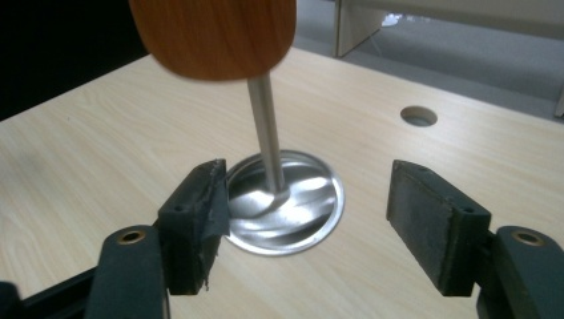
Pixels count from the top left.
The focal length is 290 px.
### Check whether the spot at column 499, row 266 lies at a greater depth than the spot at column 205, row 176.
No

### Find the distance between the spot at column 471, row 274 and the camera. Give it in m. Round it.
The depth is 0.07 m.

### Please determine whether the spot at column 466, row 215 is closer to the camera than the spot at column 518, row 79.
Yes

